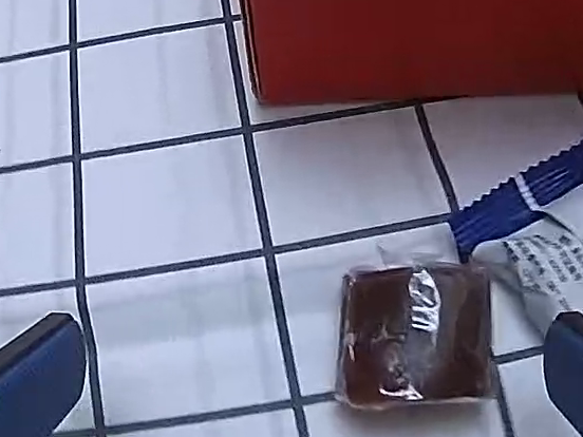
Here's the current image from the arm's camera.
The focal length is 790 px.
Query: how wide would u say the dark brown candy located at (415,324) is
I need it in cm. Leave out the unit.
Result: 3
